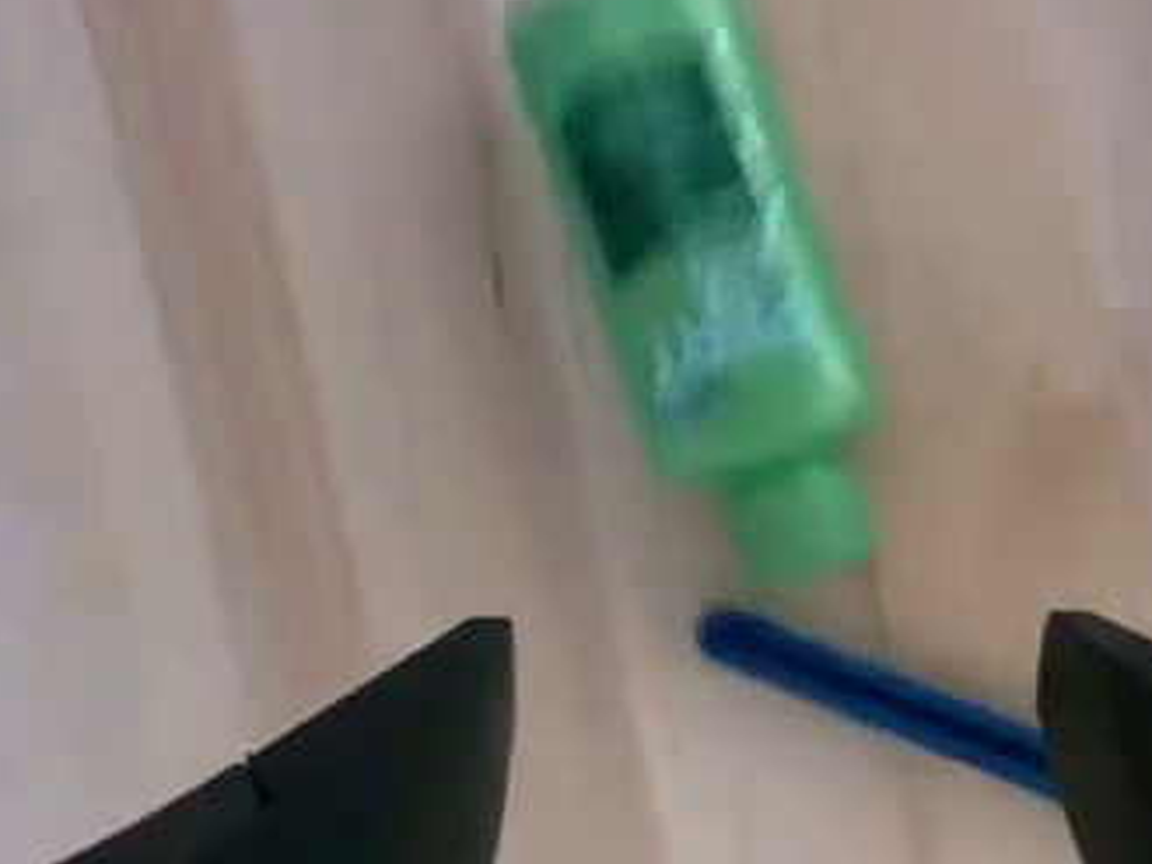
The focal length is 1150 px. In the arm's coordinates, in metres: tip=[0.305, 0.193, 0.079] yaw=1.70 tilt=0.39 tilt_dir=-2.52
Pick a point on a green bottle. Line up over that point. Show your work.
Green bottle: pixel (656, 120)
Spot straight below the gripper: (855, 587)
Offset right in the image ≈ -0.028 m
Offset up in the image ≈ 0.071 m
Image right, in the arm's axes = (cos(yaw), sin(yaw)) = (cos(1.70), sin(1.70)) = (-0.129, 0.992)
Image up, in the arm's axes = (-sin(yaw), cos(yaw)) = (-0.992, -0.129)
Move = offset right * image right + offset up * image up = -0.028 * (-0.129, 0.992) + 0.071 * (-0.992, -0.129) = (-0.067, -0.037) m
Target = tip + move = (0.305, 0.193) + (-0.067, -0.037) = (0.238, 0.156) m
Length of the move = sqrt((-0.067)^2 + (-0.037)^2) = 0.077 m
Lined up to begin with (within 0.02 m)? 0.077 >= 0.02, so no
